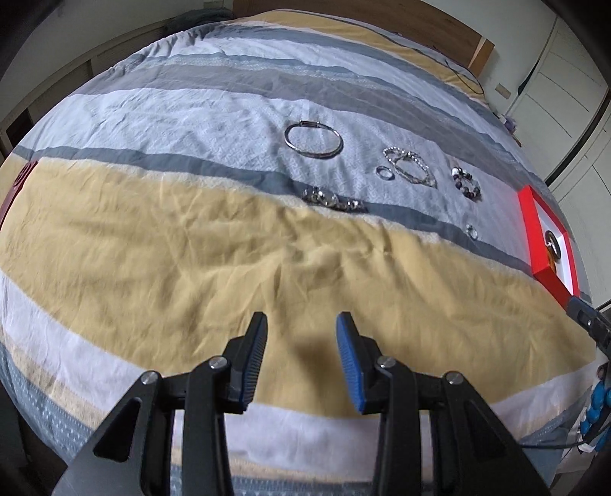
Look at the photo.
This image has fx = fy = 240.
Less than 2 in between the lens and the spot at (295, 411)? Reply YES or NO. NO.
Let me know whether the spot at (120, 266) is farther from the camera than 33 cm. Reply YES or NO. NO.
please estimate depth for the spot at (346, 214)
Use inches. 8.1 in.
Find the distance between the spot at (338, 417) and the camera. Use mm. 126 mm.
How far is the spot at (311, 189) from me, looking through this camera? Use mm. 213 mm.
